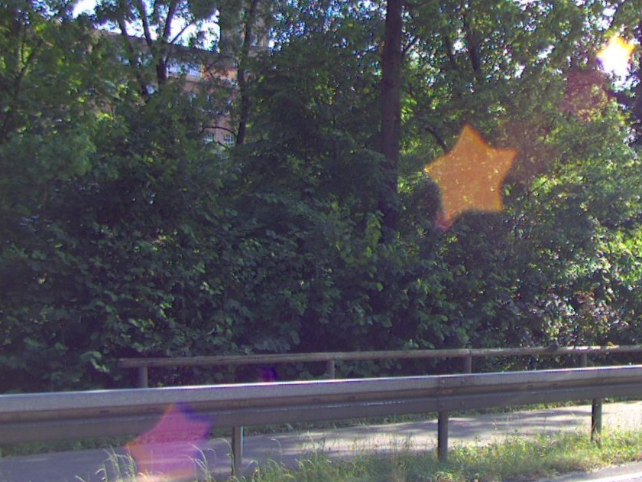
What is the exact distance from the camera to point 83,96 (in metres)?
8.80

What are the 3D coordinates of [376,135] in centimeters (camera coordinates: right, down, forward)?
(104, -189, 1411)

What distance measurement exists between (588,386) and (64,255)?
18.8ft

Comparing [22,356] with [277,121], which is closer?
[22,356]

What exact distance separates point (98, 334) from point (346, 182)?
5455 millimetres

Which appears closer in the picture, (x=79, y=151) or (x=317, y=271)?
(x=79, y=151)

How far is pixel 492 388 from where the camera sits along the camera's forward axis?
6911 millimetres

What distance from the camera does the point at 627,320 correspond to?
12.2 metres

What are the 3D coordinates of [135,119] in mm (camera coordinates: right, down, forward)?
(-2345, -1466, 9796)

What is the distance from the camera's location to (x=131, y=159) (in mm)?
8380

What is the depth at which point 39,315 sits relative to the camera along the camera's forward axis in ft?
27.9

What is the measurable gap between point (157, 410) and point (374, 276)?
5.63 m

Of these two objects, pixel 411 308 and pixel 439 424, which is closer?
pixel 439 424

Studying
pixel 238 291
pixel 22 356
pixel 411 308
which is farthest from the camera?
pixel 411 308

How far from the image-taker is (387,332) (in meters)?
10.6

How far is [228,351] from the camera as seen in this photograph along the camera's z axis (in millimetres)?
9041

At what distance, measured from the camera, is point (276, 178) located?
14667 millimetres

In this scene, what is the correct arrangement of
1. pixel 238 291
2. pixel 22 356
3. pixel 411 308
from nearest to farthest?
pixel 22 356 < pixel 238 291 < pixel 411 308

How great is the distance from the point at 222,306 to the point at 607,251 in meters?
7.21

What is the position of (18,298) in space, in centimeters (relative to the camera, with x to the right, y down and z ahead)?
(-326, 61, 827)

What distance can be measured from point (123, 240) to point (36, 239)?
929mm

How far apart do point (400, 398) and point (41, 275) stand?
4.41 metres

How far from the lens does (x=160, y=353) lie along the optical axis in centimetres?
885
